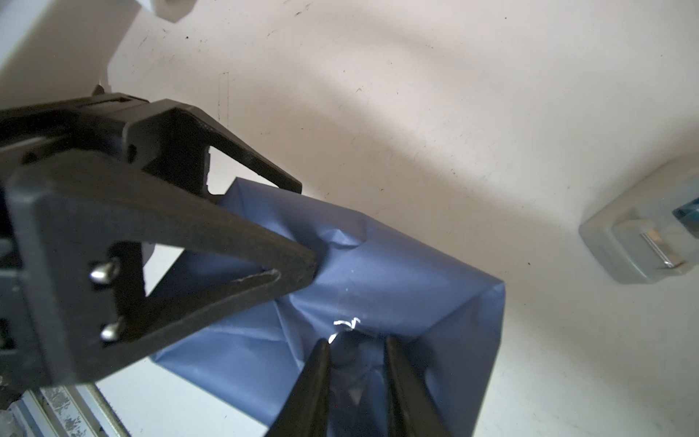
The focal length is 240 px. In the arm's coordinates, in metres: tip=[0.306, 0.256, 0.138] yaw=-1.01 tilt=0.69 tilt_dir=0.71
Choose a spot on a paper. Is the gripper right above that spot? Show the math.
Paper: at (397, 288)
Spot straight below the gripper: (355, 353)
Error right in the image ≈ 0.017 m
Error up in the image ≈ 0.023 m
Image right, in the arm's axes = (cos(yaw), sin(yaw)) = (cos(-1.01), sin(-1.01)) = (0.532, -0.847)
Image up, in the arm's axes = (-sin(yaw), cos(yaw)) = (0.847, 0.532)
Move = error right × image right + error up × image up = 0.017 × (0.532, -0.847) + 0.023 × (0.847, 0.532) = (0.029, -0.002) m
Goal = tip + move = (0.306, 0.256) + (0.029, -0.002) = (0.335, 0.254) m
Distance to move = √(0.029² + (-0.002)²) = 0.029 m
Lined up (within 0.02 m)? 0.029 ≥ 0.02, so no
